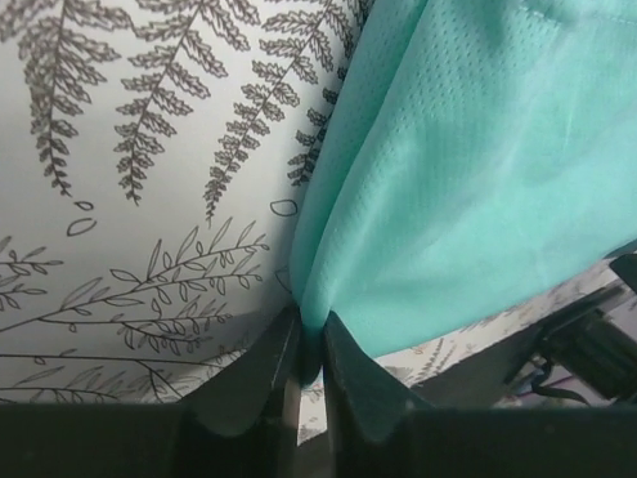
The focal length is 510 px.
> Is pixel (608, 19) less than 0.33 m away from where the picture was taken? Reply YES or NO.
YES
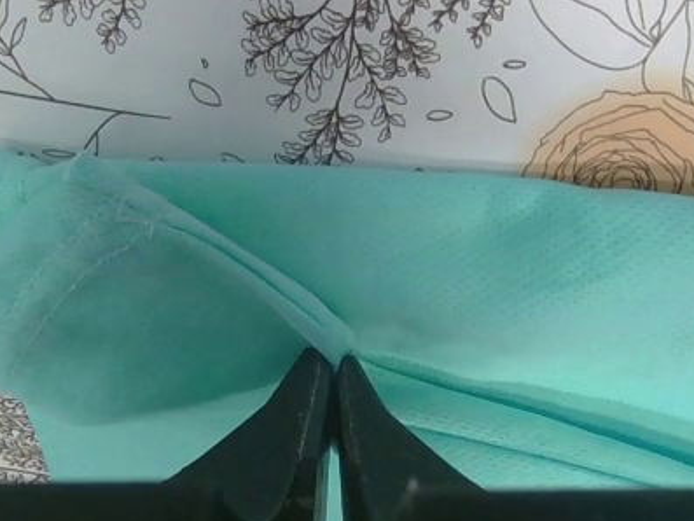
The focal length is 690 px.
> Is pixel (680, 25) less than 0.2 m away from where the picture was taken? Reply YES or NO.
YES
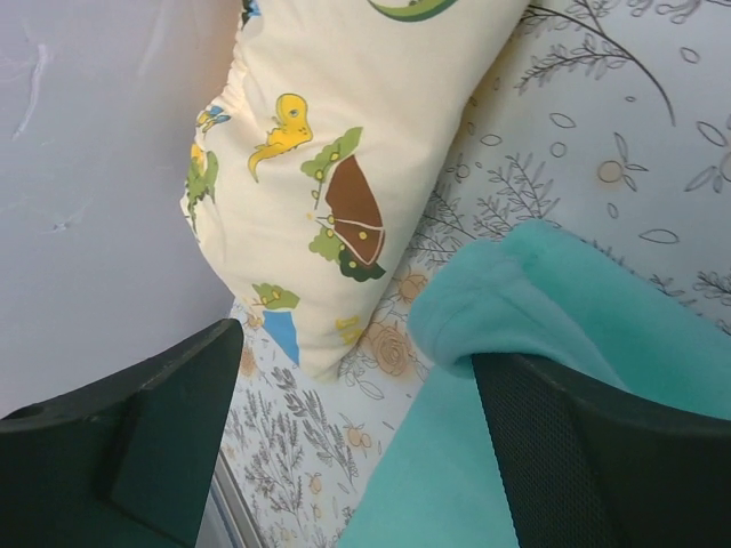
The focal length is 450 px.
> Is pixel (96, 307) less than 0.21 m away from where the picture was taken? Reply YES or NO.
NO
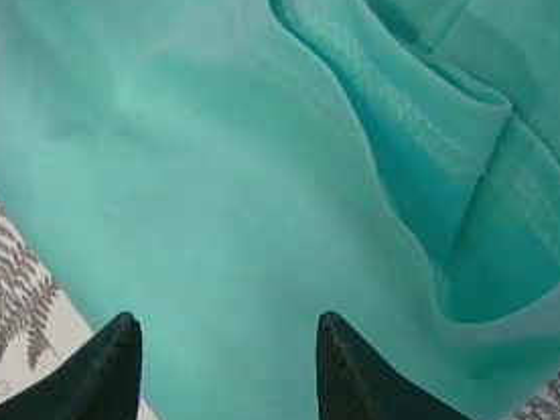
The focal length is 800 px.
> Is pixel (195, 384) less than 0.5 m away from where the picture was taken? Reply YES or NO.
YES
